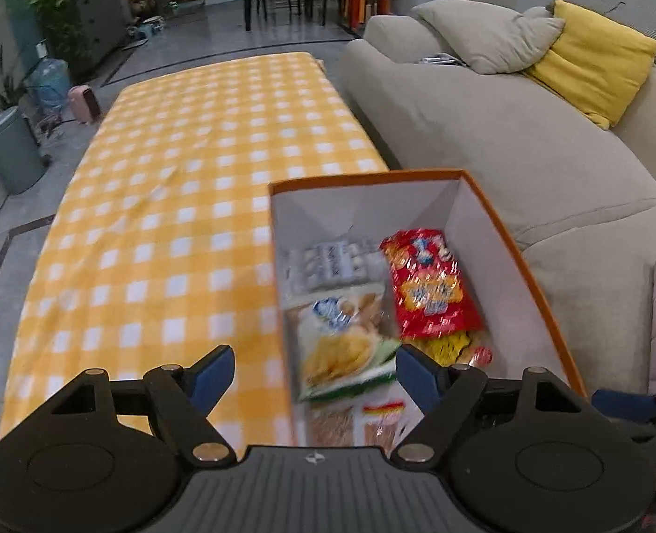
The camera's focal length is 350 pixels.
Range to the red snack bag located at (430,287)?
About 12.7 in
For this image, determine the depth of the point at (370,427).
About 10.7 in
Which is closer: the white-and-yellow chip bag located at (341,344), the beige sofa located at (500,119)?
The white-and-yellow chip bag
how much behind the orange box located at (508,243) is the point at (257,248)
About 5.4 in
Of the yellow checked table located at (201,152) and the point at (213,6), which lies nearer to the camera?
The yellow checked table located at (201,152)
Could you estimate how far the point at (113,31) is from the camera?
About 93.7 in
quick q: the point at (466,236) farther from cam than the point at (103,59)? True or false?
False
